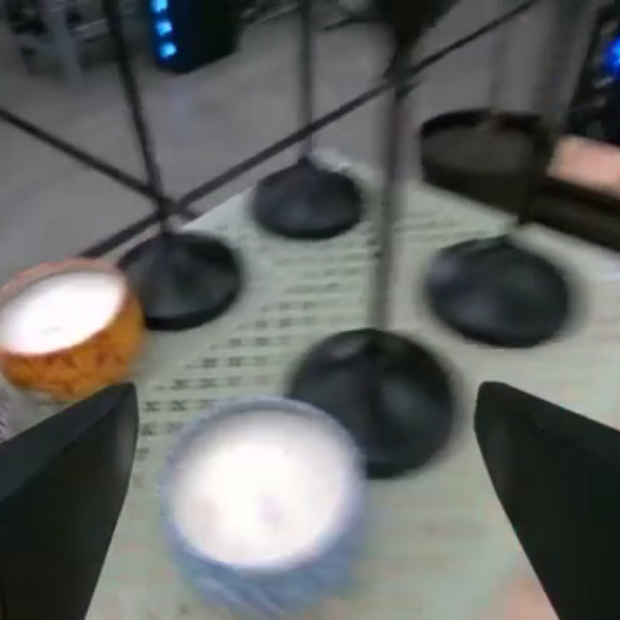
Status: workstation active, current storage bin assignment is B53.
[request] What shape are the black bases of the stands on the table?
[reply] The black bases are round.
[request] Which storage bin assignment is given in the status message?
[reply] Bin B53.
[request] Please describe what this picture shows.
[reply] The picture shows an orange container and a blue container, each with a white top resembling a candle, beside several black stands with thin upright rods on a light patterned surface.
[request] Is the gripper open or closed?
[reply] The gripper is open.
[request] Describe the move, relative to the hand, that would put the fingertips at the candles located at x=260, y=491. Use inches.
[reply] left 0.4 inches, down 2.2 inches, forward 1.8 inches
